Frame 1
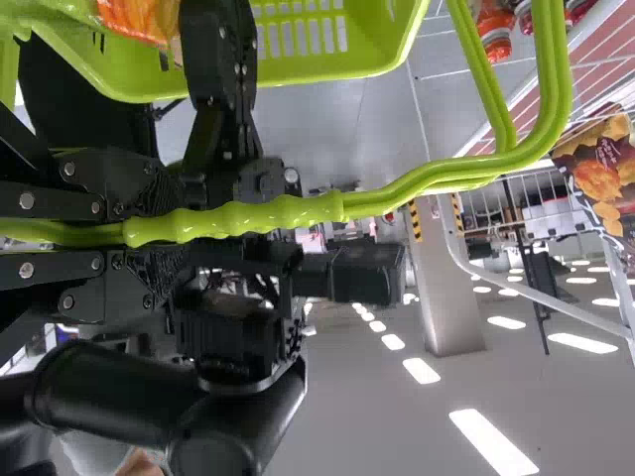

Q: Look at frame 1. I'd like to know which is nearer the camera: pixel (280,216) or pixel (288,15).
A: pixel (280,216)
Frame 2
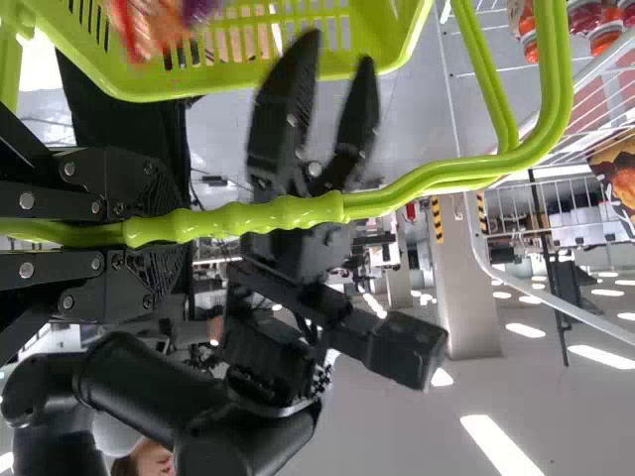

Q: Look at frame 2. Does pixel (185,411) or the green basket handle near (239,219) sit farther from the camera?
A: pixel (185,411)
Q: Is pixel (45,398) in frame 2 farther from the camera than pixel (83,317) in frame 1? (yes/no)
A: Yes.
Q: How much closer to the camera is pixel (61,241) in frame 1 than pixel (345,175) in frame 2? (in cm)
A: 12.7
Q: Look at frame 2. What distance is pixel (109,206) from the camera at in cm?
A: 13.8
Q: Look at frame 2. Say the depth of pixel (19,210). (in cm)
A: 11.3
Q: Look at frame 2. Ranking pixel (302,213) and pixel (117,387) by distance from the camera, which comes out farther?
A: pixel (117,387)
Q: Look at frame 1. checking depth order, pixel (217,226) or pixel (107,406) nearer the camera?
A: pixel (217,226)
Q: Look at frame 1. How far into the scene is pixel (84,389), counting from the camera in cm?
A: 31.4
